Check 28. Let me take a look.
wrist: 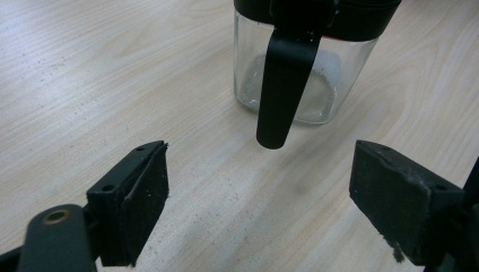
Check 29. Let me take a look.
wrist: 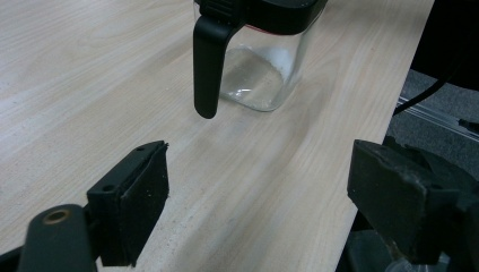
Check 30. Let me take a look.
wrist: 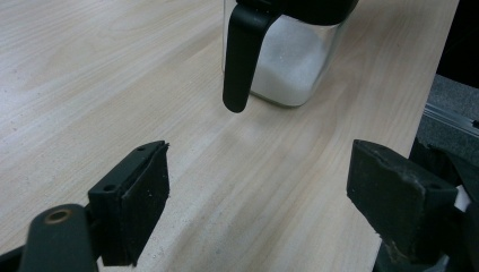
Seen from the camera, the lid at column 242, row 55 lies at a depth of 12.2 cm.
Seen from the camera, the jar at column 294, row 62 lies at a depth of 14.9 cm.
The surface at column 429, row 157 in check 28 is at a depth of 14.7 cm.
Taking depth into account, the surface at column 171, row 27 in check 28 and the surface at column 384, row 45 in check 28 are 18.8 cm apart.
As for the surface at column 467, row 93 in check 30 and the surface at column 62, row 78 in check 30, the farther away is the surface at column 467, row 93 in check 30.
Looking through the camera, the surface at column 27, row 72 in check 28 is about 19.2 cm away.
